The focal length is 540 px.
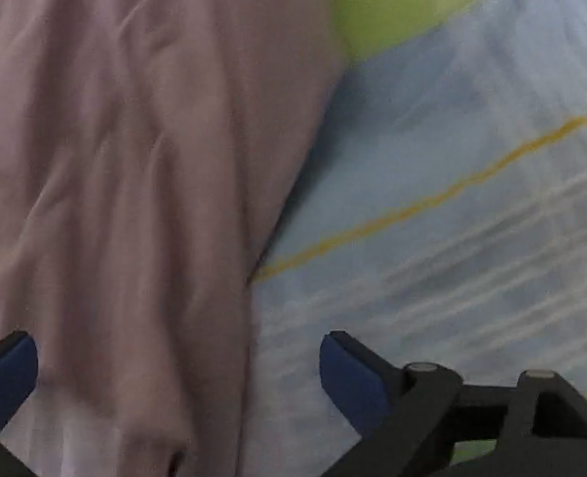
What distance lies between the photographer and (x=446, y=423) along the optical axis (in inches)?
3.32

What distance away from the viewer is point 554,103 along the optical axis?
0.455 feet

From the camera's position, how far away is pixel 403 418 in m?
0.08

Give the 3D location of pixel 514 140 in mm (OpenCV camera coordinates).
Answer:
(64, -26, 143)

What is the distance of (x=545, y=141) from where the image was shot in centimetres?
13.8

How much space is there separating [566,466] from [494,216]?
0.292ft

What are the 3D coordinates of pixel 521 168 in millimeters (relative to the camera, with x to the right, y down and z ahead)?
(64, -19, 141)

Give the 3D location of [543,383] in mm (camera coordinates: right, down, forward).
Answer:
(47, 26, 89)

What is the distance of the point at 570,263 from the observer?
0.424 ft

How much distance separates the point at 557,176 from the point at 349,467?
10.4 centimetres

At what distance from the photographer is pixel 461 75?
0.15m

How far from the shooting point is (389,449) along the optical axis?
7.2cm

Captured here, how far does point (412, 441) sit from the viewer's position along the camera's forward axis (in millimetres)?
74

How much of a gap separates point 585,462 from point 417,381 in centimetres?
3.6

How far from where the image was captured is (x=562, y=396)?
0.08 meters

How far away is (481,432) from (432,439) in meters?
0.02
